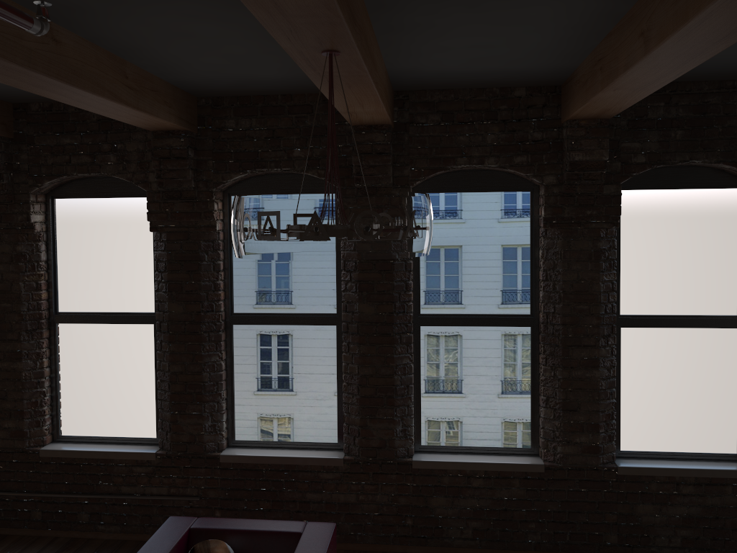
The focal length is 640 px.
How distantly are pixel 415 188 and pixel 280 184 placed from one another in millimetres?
1039

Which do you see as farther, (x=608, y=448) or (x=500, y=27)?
(x=608, y=448)

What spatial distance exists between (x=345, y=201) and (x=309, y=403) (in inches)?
123

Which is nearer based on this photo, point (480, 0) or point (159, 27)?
point (480, 0)

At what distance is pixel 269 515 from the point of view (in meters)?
4.85

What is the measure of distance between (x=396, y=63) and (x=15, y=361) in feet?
12.4

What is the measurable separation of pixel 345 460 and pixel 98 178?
115 inches

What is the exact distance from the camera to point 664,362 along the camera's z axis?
4660 millimetres

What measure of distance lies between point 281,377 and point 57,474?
1.93 meters

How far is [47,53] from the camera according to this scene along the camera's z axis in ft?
9.60

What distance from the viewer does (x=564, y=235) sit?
4.54 meters

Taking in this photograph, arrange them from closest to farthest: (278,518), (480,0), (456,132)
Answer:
(480,0), (456,132), (278,518)

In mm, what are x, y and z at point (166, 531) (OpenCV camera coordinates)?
(-1219, 1714, 3850)

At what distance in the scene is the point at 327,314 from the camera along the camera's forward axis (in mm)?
4932

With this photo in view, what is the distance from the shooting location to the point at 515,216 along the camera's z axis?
15.6ft

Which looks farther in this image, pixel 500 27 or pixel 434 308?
pixel 434 308

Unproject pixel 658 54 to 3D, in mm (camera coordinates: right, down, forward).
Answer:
(1194, -794, 2628)

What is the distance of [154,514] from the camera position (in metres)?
4.95

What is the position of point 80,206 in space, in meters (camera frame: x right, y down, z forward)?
(-2.31, -0.33, 5.12)

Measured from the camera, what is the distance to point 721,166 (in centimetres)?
444

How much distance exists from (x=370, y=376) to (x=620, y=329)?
1873mm

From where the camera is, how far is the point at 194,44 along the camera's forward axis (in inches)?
132

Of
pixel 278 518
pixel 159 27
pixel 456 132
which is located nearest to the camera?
pixel 159 27
